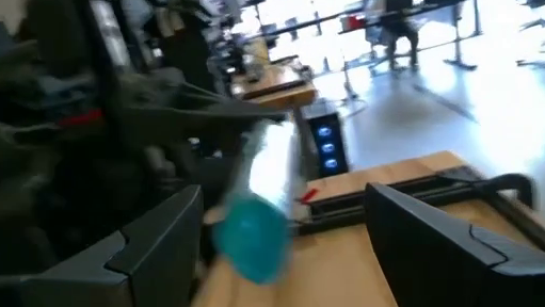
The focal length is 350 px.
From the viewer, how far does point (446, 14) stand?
153.80 inches

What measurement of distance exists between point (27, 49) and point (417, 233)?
19.9 centimetres

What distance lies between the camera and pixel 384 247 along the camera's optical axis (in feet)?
0.315

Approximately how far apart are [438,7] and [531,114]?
1.735 metres

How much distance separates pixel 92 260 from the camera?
0.199 ft

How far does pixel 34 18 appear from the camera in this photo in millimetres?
155

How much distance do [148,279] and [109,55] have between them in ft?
0.442

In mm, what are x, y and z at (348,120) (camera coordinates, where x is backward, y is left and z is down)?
(-3269, -705, -308)

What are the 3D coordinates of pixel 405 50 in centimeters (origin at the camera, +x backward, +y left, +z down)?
(-396.2, -151.5, -117.5)

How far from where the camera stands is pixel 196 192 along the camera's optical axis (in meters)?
0.098

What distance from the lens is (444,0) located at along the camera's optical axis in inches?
143.34

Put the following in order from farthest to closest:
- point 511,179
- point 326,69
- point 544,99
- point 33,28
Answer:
point 326,69, point 544,99, point 511,179, point 33,28

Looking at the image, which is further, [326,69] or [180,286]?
[326,69]

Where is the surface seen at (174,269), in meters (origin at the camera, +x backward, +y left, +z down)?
(-0.078, 0.022, 0.026)

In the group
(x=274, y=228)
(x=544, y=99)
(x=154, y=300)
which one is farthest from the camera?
(x=544, y=99)

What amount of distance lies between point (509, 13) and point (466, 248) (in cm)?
477.9

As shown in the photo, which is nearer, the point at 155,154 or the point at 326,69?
the point at 155,154

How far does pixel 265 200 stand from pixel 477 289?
0.048 meters

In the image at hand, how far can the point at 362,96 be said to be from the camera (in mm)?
3788

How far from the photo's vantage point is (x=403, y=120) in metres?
2.944

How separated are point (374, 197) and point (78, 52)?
0.149 meters

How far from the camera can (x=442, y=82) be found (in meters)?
3.529

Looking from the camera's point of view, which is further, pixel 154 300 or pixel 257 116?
pixel 257 116
